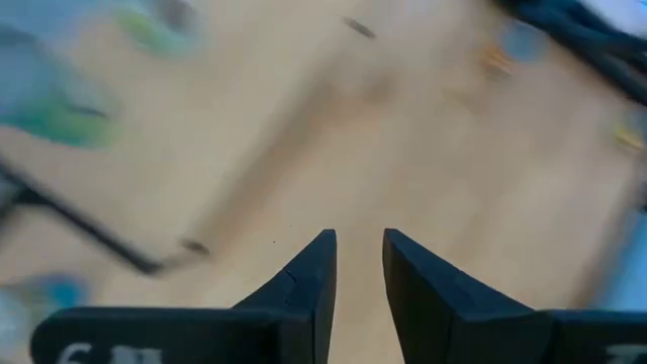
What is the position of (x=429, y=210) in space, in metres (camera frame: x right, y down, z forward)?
(0.150, 0.037, 0.479)

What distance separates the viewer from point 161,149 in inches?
11.41

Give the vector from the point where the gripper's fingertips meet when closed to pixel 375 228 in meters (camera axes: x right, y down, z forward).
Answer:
(0.060, 0.041, 0.354)

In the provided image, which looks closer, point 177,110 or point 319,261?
point 319,261

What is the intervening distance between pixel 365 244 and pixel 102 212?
311mm

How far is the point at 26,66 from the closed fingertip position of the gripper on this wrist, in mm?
247

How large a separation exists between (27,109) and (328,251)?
9.30 inches

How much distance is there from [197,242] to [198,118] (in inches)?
7.54

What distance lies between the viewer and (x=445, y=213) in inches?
18.96

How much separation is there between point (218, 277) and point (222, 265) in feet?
0.05

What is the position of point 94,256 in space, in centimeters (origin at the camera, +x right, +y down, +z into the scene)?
(-28.8, 8.8, 40.3)

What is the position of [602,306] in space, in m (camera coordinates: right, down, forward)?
(0.426, 0.187, 0.500)

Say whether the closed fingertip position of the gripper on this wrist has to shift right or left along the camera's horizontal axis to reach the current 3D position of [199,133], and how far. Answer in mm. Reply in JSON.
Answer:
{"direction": "left", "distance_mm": 125}

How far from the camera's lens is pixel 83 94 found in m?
0.24

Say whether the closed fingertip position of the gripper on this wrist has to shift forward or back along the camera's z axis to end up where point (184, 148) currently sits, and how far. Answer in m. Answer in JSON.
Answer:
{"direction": "forward", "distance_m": 0.184}

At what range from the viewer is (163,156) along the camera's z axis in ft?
0.95

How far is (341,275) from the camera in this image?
0.45m

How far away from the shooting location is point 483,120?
51.1cm

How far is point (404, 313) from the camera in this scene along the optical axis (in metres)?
0.08

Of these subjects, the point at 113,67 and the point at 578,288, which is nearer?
the point at 113,67

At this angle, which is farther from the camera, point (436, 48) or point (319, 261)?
point (436, 48)

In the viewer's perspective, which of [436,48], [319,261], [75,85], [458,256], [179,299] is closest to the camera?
[319,261]

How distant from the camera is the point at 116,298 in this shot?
1.319 feet

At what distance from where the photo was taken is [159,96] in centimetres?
29.5

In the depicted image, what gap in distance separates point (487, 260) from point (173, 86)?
1.534 feet

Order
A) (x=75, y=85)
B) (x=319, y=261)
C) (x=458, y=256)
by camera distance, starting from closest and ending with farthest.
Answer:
(x=319, y=261), (x=75, y=85), (x=458, y=256)

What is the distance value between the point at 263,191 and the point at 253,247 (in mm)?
75
